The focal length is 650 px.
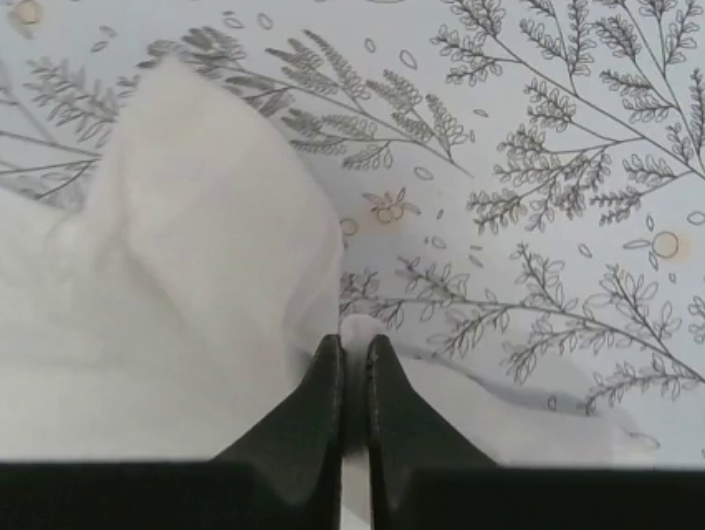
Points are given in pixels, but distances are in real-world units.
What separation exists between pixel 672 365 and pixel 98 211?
0.200 metres

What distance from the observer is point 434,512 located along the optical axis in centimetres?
3.3

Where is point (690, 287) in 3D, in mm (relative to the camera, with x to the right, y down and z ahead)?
(116, 8, 220)

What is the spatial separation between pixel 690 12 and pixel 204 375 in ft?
0.655

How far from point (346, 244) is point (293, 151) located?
0.035 meters

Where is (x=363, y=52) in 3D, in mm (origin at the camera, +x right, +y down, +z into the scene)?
(4, -68, 210)

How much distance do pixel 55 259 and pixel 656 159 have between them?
20.2cm

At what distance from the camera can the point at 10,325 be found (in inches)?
8.71

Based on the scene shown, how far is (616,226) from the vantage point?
0.217m

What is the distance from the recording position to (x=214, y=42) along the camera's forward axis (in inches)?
8.23

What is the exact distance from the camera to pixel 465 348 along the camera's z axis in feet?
0.731

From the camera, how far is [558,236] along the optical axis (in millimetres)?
218

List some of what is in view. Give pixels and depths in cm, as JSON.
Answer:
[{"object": "white t-shirt", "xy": [182, 260], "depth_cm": 20.3}]

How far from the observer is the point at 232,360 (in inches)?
8.33

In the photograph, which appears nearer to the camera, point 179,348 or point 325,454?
point 325,454

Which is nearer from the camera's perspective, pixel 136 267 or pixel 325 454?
pixel 325 454

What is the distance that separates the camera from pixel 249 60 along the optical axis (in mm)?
210

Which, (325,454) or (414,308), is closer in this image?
(325,454)
